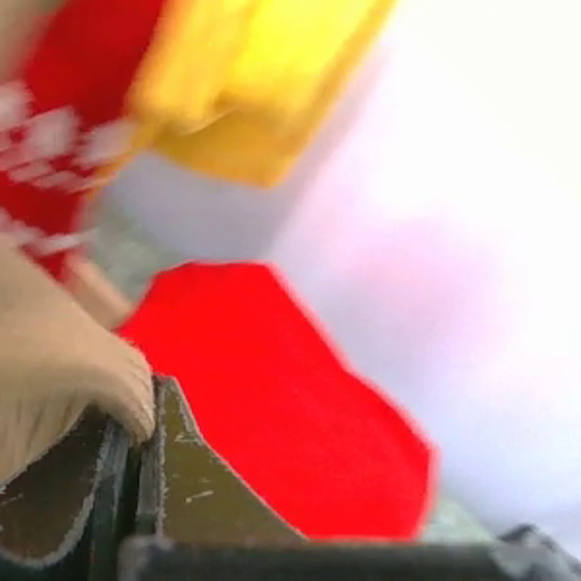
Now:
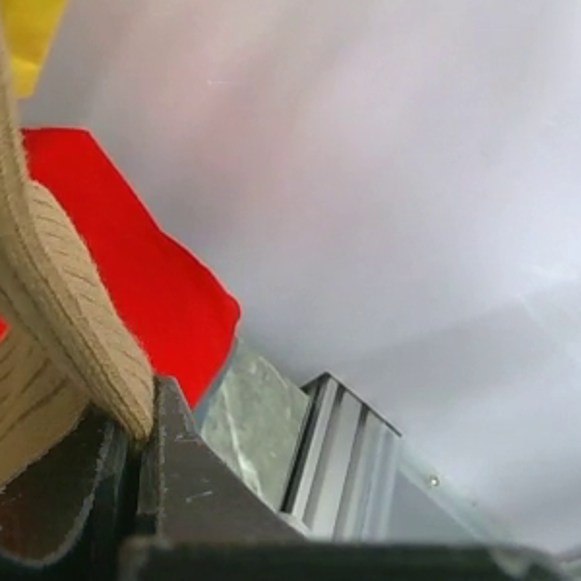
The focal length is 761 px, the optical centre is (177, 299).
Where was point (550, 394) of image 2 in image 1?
out of view
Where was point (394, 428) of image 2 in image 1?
out of view
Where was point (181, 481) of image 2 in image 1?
on the gripper
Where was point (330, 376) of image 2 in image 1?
[531, 527]
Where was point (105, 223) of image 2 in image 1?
[293, 357]
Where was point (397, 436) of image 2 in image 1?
out of view
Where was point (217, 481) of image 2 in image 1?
on the gripper
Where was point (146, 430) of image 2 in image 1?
on the gripper
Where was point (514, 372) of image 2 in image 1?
out of view
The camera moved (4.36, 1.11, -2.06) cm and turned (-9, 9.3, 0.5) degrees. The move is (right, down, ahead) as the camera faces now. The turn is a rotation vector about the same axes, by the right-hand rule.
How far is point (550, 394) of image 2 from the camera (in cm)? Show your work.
In image 1: out of view, so can't triangulate
Depth ≈ 61.1 cm
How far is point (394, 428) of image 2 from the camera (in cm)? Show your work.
In image 1: out of view, so can't triangulate
Depth ≈ 68.5 cm
